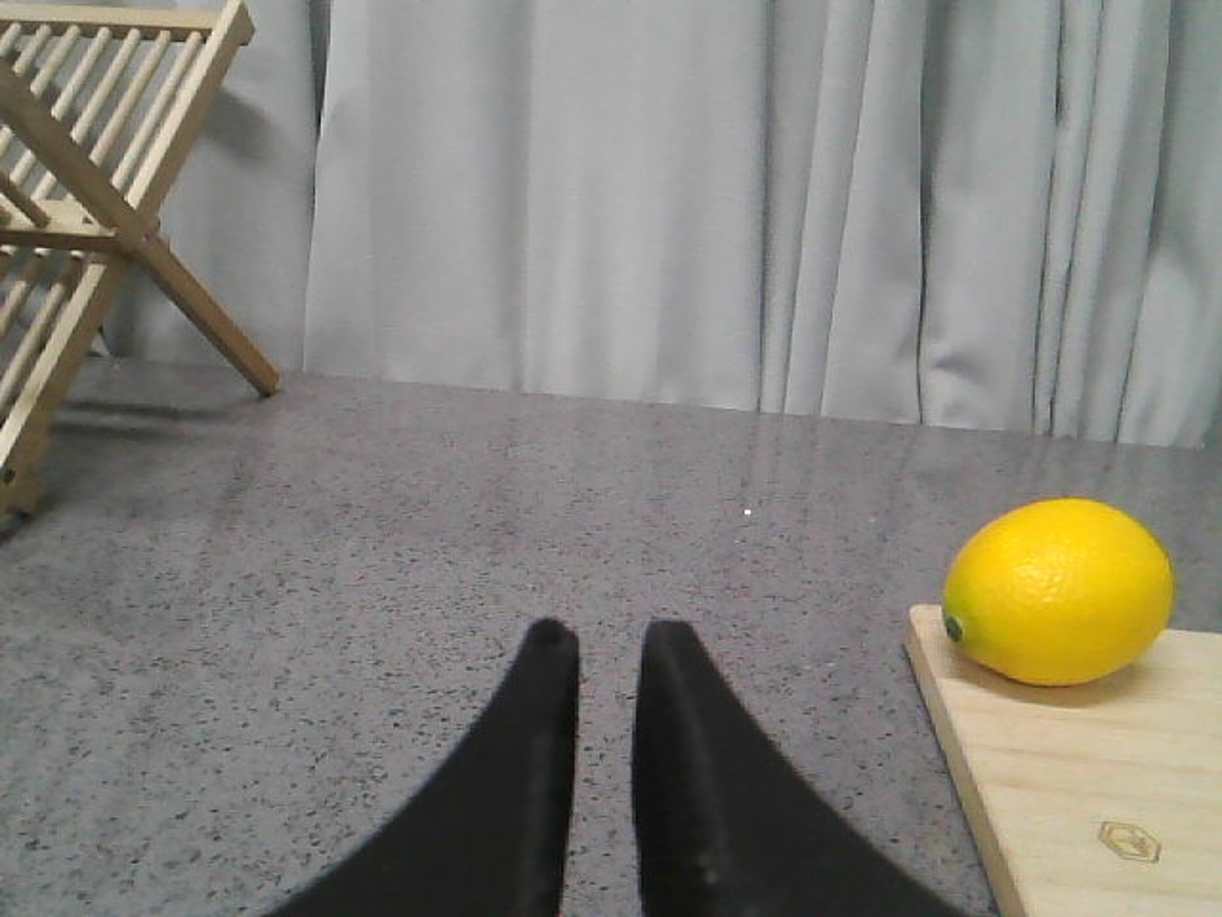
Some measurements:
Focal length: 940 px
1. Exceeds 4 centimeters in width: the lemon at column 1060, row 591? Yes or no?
yes
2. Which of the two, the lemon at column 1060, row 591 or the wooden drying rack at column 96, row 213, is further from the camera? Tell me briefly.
The wooden drying rack, I'd say.
